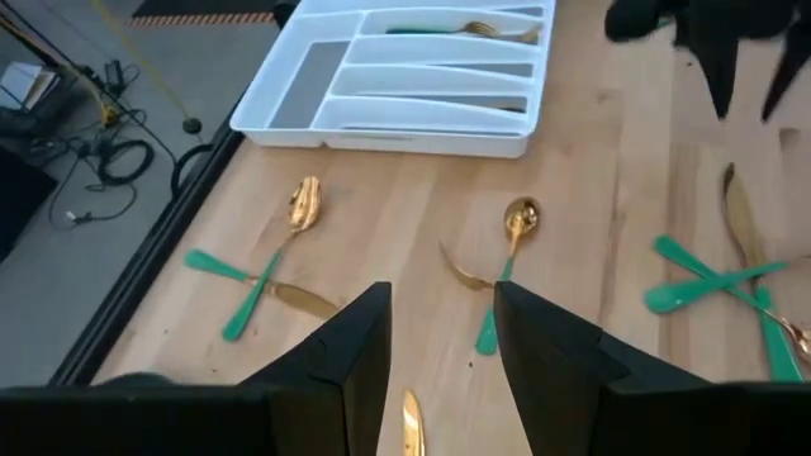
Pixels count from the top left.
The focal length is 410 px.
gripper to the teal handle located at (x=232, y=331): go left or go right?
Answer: left
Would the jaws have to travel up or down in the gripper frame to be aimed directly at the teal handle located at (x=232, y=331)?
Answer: down
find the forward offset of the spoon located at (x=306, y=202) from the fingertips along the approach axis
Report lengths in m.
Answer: 0.357
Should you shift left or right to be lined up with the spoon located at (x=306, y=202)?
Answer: left
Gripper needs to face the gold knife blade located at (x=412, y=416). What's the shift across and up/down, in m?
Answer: left by 0.008, down by 0.211
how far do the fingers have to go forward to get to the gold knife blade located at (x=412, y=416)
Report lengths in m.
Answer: 0.178
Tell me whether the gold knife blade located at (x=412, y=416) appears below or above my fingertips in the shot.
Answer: below
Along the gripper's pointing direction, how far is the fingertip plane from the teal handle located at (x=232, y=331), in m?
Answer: 0.273
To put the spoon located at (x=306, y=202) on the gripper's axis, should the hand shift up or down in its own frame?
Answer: down
